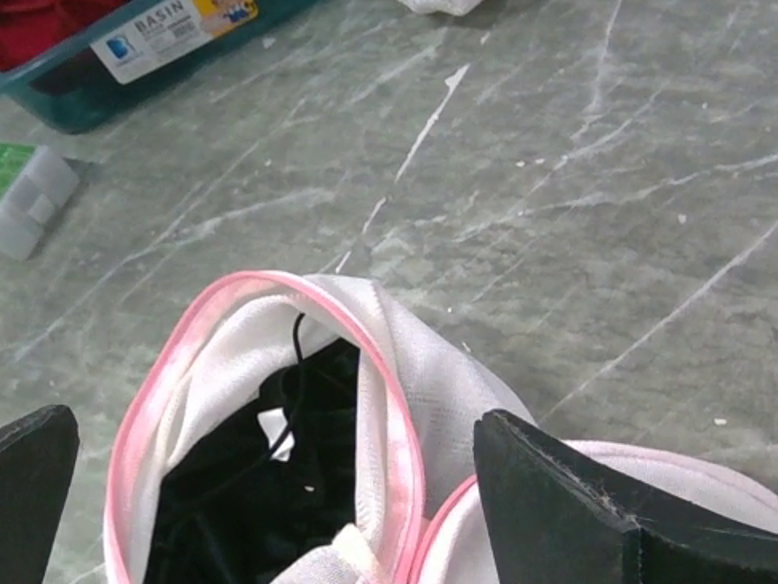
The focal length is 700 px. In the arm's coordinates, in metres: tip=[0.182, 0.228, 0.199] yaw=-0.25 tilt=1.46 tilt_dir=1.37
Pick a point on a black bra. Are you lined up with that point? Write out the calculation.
Black bra: at (252, 500)
Where the gripper would land if lowered vertically: (434, 565)
Offset right in the image ≈ -0.080 m
Offset up in the image ≈ 0.038 m
Image right, in the arm's axes = (cos(yaw), sin(yaw)) = (cos(-0.25), sin(-0.25)) = (0.969, -0.247)
Image up, in the arm's axes = (-sin(yaw), cos(yaw)) = (0.247, 0.969)
Move = offset right × image right + offset up × image up = -0.080 × (0.969, -0.247) + 0.038 × (0.247, 0.969) = (-0.068, 0.057) m
Target = tip + move = (0.182, 0.228) + (-0.068, 0.057) = (0.114, 0.285) m
Length of the move = √((-0.068)² + 0.057²) = 0.089 m
Lined up (within 0.02 m)? 0.089 ≥ 0.02, so no
